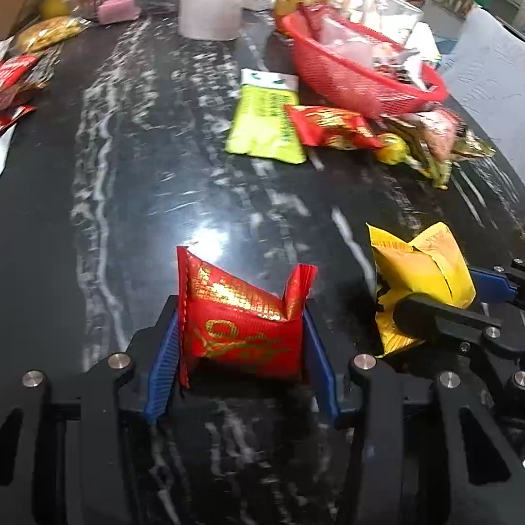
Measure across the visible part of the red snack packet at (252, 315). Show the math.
True size ~ 4.3 cm
Opposite edges: (178, 317), (303, 315)
Size in pixels = sqrt((303 - 178)**2 + (317 - 315)**2) = 125 px
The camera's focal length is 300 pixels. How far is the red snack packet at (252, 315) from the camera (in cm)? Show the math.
Depth = focal length * true size / size in pixels = 300 * 4.3 / 125 = 10.3 cm
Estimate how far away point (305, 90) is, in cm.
26.5
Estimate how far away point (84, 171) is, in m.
0.173
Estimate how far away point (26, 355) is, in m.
0.107
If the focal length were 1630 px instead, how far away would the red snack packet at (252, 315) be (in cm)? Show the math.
Depth = focal length * true size / size in pixels = 1630 * 4.3 / 125 = 56.1 cm
